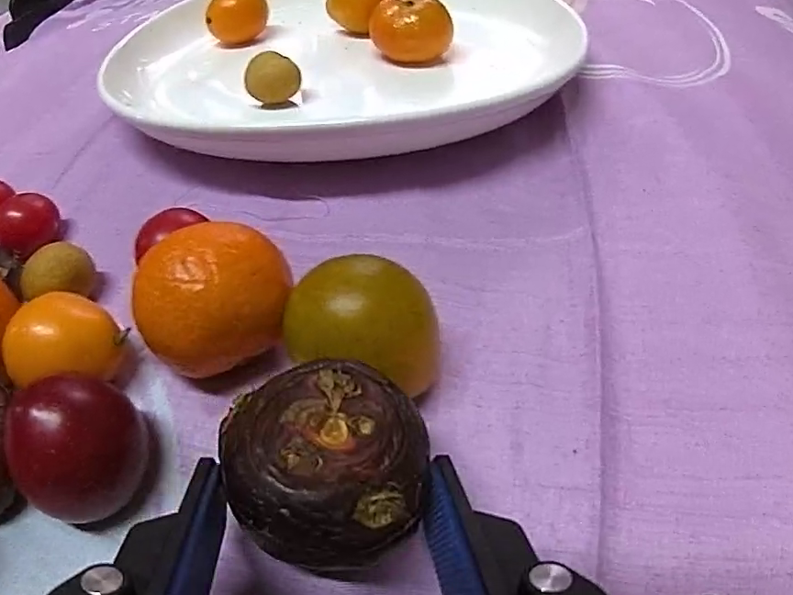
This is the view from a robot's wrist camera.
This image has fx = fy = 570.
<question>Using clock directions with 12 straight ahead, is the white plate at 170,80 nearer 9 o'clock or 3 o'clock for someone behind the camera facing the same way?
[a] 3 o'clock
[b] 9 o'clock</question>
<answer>b</answer>
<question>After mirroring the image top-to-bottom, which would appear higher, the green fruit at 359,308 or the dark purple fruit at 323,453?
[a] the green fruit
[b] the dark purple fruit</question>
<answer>b</answer>
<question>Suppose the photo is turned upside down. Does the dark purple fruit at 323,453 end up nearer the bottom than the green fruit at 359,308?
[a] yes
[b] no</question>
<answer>b</answer>
